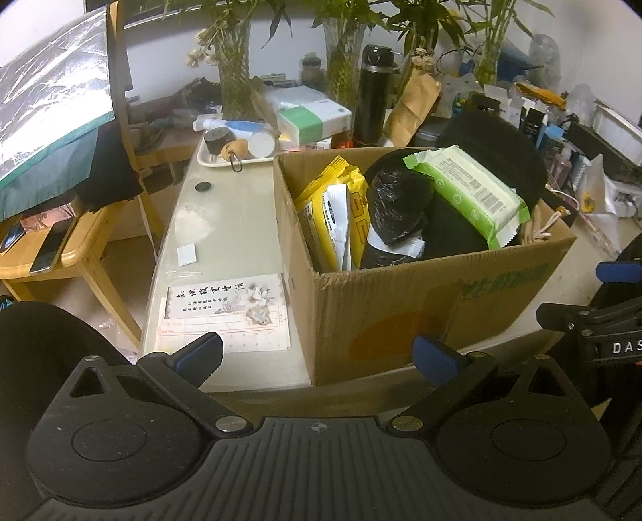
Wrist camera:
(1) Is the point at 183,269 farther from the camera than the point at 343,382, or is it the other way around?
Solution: The point at 183,269.
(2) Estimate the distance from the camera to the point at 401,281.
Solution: 17.7 cm.
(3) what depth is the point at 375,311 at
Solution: 19.5 cm.
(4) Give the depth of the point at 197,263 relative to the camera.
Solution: 40.0 cm.
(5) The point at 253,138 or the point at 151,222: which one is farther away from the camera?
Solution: The point at 151,222.
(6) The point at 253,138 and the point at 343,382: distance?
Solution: 47.0 cm.
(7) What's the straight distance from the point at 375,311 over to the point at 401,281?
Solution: 3.0 cm.
